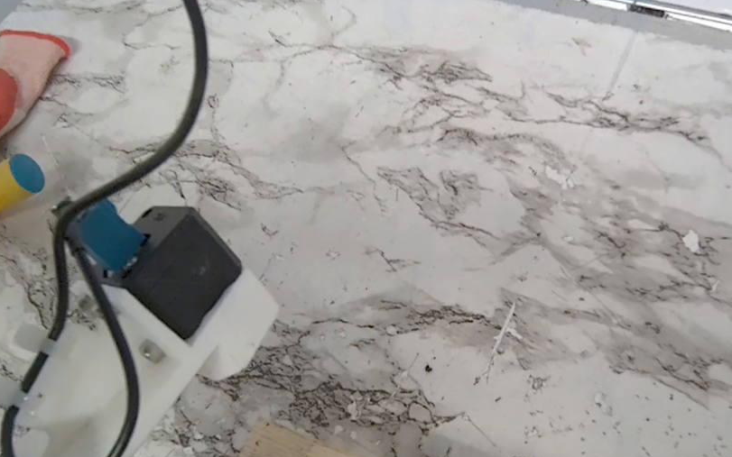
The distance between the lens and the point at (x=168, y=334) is 7 in.
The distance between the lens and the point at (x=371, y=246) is 14 in.
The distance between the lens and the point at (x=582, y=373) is 12 in.
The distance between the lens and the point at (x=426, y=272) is 14 in.
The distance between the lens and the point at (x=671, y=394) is 11 in.
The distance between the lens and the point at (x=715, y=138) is 14 in.
